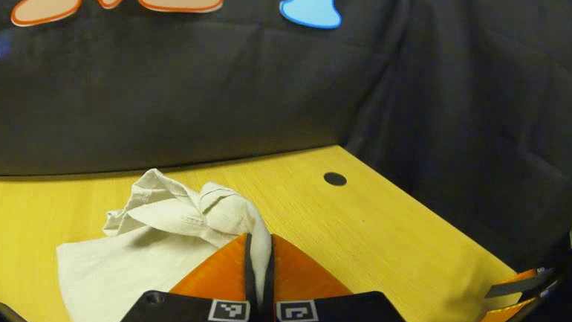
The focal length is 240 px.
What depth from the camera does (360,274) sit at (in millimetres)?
353

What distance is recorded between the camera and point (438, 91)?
0.641 m

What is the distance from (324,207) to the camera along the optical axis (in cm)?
49.3

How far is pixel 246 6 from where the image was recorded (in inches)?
12.35

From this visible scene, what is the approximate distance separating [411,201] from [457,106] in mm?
392

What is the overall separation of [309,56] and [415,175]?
60.6 cm

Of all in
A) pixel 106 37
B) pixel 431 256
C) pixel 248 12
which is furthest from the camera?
pixel 431 256

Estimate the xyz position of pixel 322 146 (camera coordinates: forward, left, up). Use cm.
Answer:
(70.0, -10.8, 4.9)

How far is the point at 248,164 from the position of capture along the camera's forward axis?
0.560 m

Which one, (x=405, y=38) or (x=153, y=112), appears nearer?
(x=153, y=112)

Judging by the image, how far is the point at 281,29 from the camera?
1.236ft

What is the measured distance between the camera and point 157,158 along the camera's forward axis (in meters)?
0.412

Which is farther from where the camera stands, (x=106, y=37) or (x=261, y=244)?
(x=106, y=37)

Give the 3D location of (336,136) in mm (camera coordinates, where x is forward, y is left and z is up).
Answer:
(700, -152, 81)

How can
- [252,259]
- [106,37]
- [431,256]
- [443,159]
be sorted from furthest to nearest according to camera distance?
[443,159] > [431,256] > [106,37] > [252,259]

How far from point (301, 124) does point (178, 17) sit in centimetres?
39.6

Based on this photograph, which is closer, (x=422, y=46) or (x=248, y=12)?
(x=248, y=12)

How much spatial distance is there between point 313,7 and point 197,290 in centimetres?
50.9

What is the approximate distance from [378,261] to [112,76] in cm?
56.9

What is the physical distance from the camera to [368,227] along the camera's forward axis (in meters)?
0.458

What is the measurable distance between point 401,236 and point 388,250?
6.1cm

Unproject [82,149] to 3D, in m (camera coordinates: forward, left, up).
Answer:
(0.301, 0.352, 0.010)

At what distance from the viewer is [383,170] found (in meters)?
0.834
